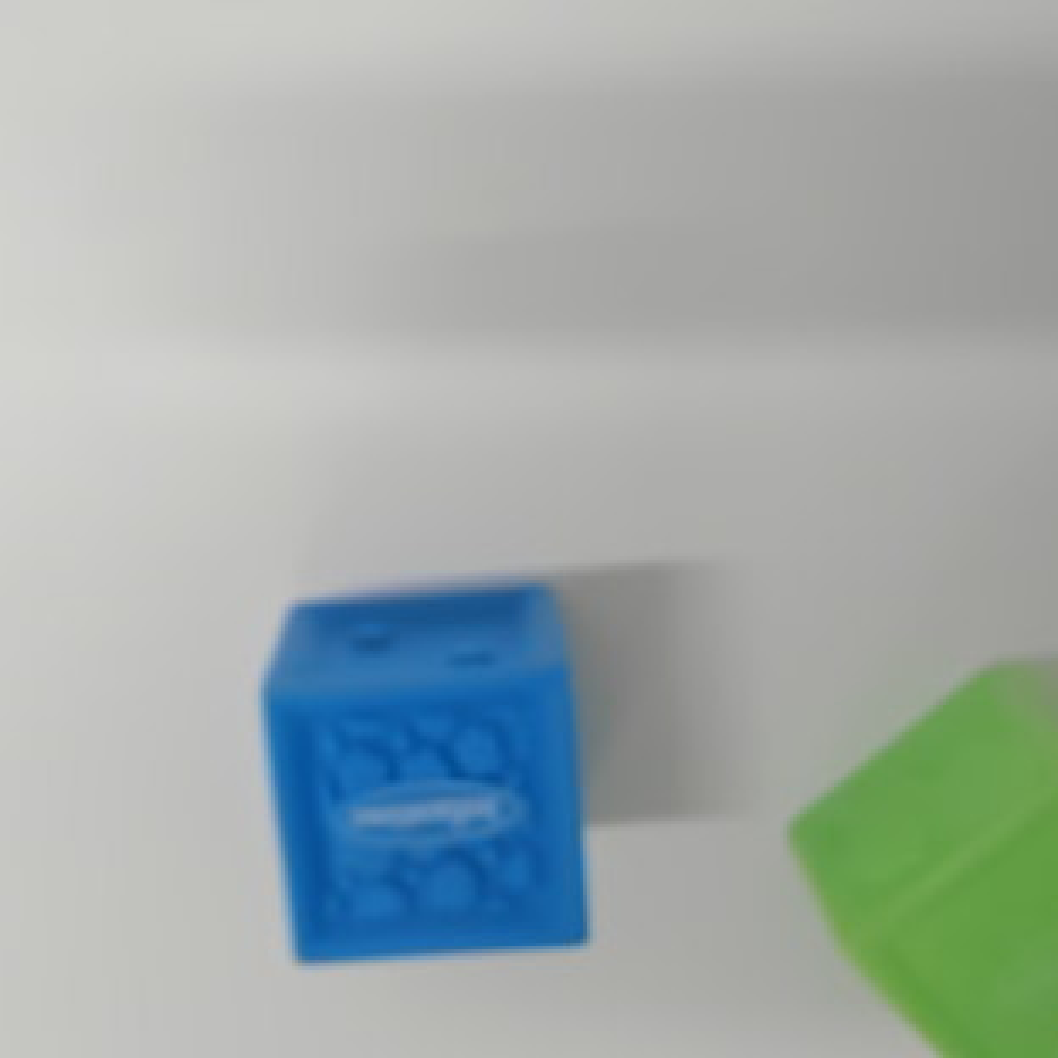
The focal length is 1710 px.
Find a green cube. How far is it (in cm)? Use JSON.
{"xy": [991, 876], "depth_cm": 30.2}
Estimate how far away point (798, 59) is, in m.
0.315
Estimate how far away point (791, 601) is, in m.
0.342
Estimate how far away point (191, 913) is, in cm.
36.3
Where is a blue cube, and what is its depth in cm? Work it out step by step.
Position in the image: (418, 713)
Opposite edges: (275, 786), (576, 762)
Size in pixels = √((576 − 275)² + (786 − 762)²) = 302 px
Actual size ≈ 5.2 cm
Distance = focal length × actual size / size in pixels = 1710 × 5.2 / 302 = 29.4 cm
